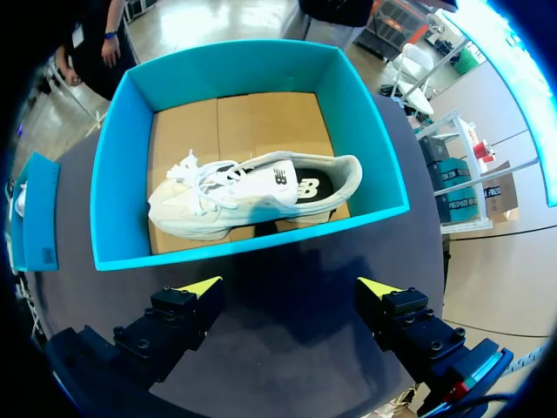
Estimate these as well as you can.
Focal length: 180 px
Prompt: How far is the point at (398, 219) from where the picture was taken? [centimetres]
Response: 35.3 centimetres

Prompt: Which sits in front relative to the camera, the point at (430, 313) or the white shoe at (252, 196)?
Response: the point at (430, 313)

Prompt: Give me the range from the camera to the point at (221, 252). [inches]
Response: 5.5 inches

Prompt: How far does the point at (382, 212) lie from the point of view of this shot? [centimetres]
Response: 18.1 centimetres

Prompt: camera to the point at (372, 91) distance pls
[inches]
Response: 59.2 inches

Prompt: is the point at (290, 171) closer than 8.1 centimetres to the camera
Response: no

